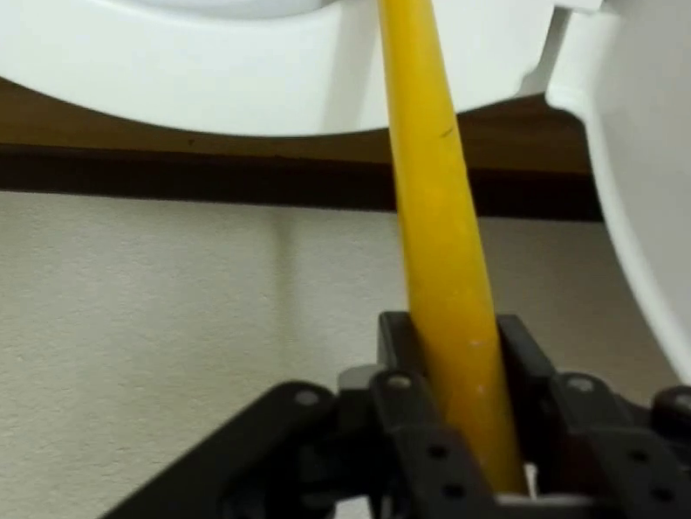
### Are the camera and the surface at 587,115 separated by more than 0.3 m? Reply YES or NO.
YES

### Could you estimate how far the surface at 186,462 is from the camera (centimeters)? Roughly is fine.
10 cm

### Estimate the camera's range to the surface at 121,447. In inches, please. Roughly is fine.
22 in

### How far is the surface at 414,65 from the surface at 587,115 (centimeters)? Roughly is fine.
21 cm

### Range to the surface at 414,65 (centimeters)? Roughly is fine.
20 cm

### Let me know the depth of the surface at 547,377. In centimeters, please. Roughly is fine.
13 cm

